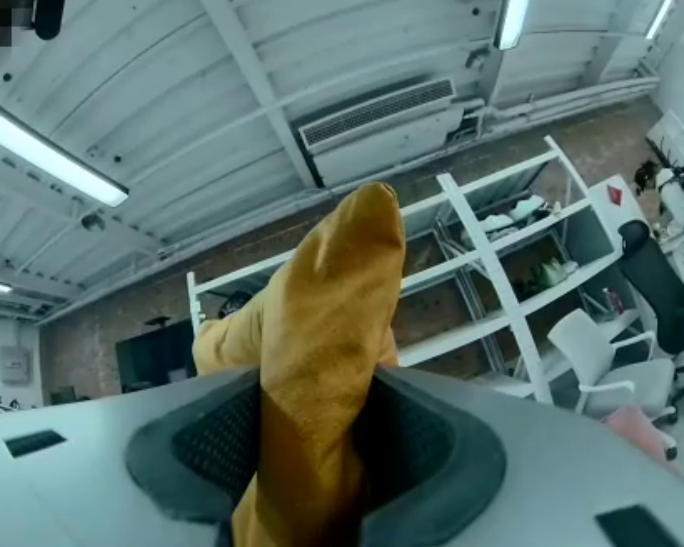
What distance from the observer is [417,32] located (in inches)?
50.81

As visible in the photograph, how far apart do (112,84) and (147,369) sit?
2.255 meters

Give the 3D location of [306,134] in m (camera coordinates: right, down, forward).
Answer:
(-0.252, -1.015, 1.660)

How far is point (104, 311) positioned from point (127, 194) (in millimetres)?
2414

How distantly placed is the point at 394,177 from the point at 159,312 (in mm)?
2952

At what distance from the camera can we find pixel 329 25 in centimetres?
111.9

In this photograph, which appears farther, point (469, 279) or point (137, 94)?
point (469, 279)

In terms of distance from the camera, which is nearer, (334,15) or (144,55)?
(144,55)

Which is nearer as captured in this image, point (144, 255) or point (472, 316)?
point (472, 316)

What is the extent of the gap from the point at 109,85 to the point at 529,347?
2.933 meters

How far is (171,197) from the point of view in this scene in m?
2.056

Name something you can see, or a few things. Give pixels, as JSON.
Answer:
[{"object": "fabric", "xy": [321, 321]}]

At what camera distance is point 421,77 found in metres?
1.701

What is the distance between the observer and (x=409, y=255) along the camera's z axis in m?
2.147

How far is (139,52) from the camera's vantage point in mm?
823

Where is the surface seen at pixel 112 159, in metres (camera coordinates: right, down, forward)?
(-1.751, -0.839, 1.362)

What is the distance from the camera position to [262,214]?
7.719 feet

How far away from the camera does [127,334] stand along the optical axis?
2462 mm
